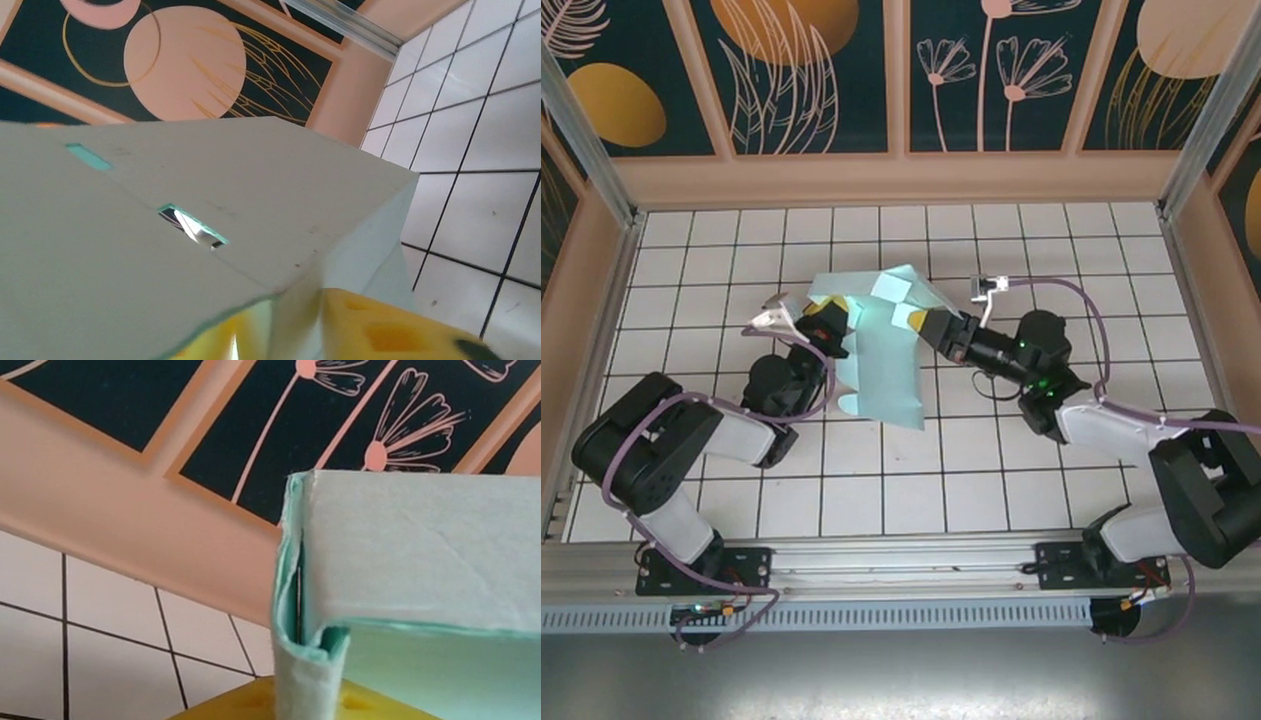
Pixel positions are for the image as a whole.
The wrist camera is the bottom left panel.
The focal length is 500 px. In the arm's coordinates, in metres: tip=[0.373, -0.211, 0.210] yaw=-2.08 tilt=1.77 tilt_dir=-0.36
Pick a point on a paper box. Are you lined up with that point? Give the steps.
Paper box: at (491, 571)
Where the gripper would land, going straight down: (296, 704)
Offset right in the image ≈ -0.006 m, ignoring height (the point only appears right of the landing spot because of the viewpoint)
Offset up in the image ≈ -0.034 m, ignoring height (the point only appears above the landing spot because of the viewpoint)
Image right, in the arm's axes = (cos(yaw), sin(yaw)) = (cos(-2.08), sin(-2.08)) = (-0.487, -0.873)
Image up, in the arm's axes = (-sin(yaw), cos(yaw)) = (0.873, -0.487)
Move = offset right * image right + offset up * image up = -0.006 * (-0.487, -0.873) + (-0.034) * (0.873, -0.487) = (-0.027, 0.022) m
Goal = tip + move = (0.373, -0.211) + (-0.027, 0.022) = (0.346, -0.189) m
Length of the move = sqrt((-0.027)^2 + 0.022^2) = 0.035 m
Lined up (within 0.02 m)? 0.035 >= 0.02, so no
